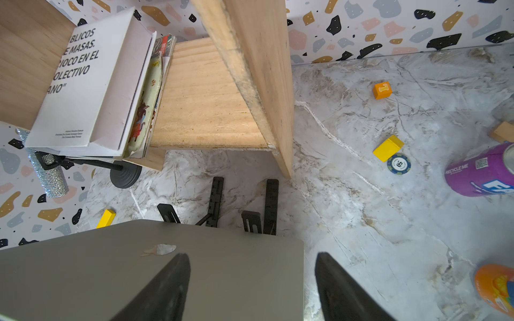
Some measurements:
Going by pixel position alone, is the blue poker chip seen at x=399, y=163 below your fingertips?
No.
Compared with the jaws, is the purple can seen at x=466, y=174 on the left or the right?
Right for the purple can seen at x=466, y=174.
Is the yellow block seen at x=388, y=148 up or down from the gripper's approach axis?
Shift down.
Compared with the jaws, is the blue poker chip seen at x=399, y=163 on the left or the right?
Right for the blue poker chip seen at x=399, y=163.
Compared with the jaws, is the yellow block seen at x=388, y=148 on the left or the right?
Right for the yellow block seen at x=388, y=148.
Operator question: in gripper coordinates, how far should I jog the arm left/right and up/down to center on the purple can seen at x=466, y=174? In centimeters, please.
Move the gripper 35.2 cm to the right and 6.7 cm down.
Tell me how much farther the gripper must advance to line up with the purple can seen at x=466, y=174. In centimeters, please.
Approx. 19.7 cm.
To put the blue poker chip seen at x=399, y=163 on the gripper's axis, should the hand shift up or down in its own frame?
It's down in the gripper's frame.
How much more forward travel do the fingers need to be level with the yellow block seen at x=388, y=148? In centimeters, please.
28.6 cm in the pointing direction.
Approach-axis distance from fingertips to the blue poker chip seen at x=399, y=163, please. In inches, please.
10.8 in.
